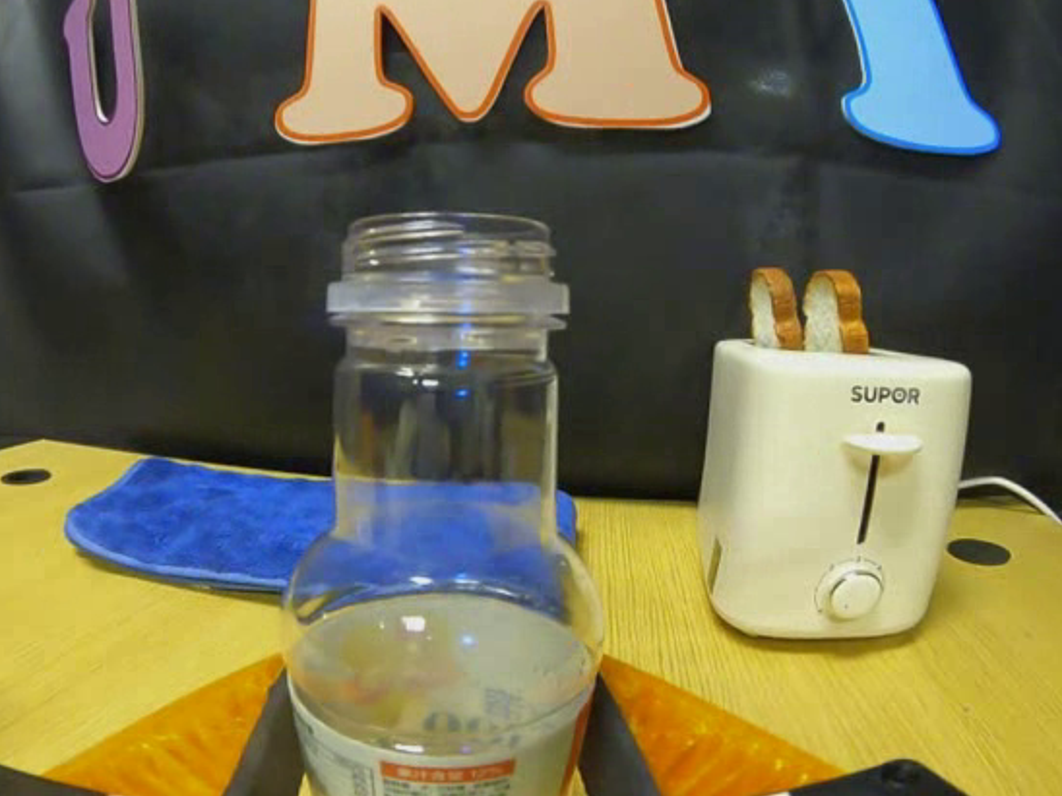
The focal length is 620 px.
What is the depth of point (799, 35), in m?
0.38
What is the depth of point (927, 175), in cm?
37.3
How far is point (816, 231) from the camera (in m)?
0.42
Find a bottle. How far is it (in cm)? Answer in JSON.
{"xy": [444, 628], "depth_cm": 9.1}
